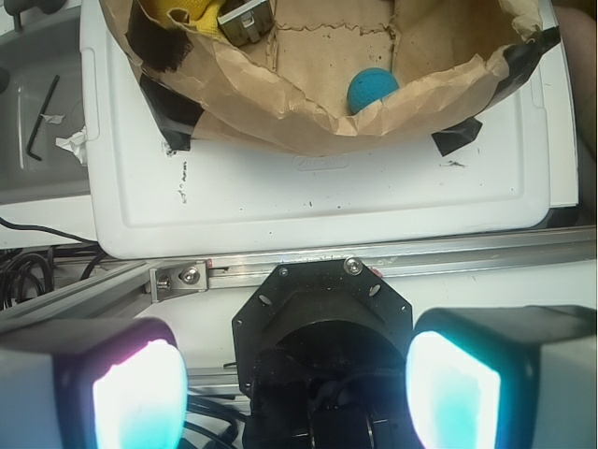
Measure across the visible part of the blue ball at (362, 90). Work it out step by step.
Real size ≈ 3.9 cm
Edge pixels: (347, 99), (392, 74)
Apparent size = sqrt((392 - 347)^2 + (99 - 74)^2) = 51 px
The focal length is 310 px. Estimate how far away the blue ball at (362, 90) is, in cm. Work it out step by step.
Depth = focal length * real size / apparent size = 310 * 3.9 / 51 = 23.7 cm
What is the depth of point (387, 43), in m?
0.261
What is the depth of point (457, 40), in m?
0.253
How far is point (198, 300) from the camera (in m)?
0.284
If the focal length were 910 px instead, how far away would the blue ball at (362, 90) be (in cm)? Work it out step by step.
Depth = focal length * real size / apparent size = 910 * 3.9 / 51 = 69.6 cm
